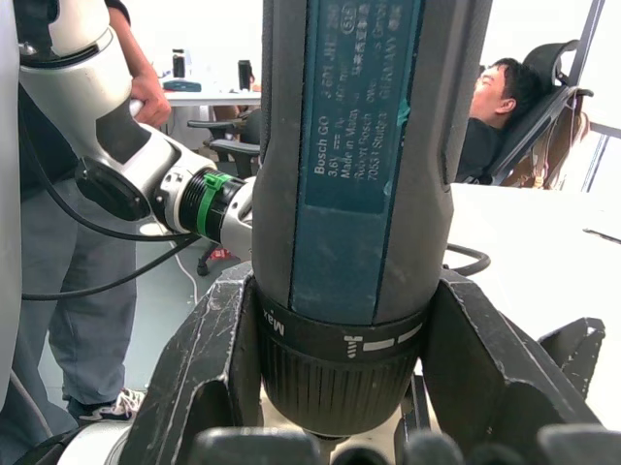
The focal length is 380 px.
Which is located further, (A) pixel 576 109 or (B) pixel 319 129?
(A) pixel 576 109

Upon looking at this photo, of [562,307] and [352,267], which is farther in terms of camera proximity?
[562,307]

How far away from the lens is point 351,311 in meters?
0.068

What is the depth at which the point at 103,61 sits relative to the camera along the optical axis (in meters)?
0.247

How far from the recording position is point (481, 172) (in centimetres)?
116.3

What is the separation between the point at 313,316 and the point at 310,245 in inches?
0.53

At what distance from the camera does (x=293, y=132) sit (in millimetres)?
62

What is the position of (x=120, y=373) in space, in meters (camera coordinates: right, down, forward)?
(-0.462, 0.343, 0.916)

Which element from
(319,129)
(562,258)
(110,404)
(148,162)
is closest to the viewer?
(319,129)

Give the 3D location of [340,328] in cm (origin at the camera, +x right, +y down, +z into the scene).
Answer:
(0.5, 1.8, 6.9)

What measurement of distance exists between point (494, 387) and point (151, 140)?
11.86 inches

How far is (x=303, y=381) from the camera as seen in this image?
7.7 cm

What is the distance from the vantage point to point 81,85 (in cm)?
24.3

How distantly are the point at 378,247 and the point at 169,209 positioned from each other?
256 mm

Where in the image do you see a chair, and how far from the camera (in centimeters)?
(530,118), 110.7 centimeters

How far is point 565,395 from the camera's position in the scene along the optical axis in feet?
0.186

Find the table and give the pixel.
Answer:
[215, 99]

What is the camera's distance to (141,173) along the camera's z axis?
0.286 m
